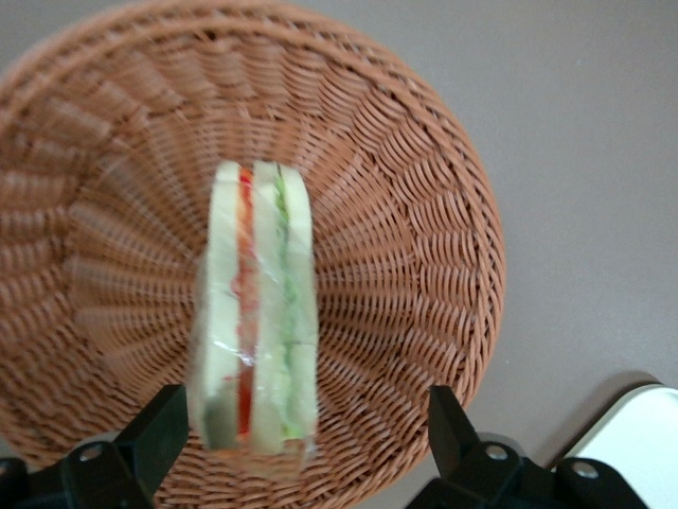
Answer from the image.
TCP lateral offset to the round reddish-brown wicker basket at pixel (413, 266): 5.8 centimeters right
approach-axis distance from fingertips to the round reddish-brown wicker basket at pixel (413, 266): 10.5 centimeters
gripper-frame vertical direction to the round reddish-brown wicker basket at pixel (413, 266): up
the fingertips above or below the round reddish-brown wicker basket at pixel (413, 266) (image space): below
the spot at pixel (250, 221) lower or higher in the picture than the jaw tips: higher
